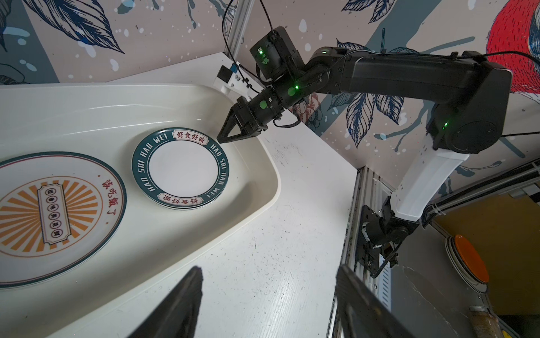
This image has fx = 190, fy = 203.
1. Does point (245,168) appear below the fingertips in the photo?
Nope.
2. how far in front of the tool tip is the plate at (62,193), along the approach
18.3cm.
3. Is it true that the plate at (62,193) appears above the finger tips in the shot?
Yep.
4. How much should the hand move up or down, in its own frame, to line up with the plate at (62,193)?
Down: 7.8cm.
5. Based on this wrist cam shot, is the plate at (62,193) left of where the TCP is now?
Yep.
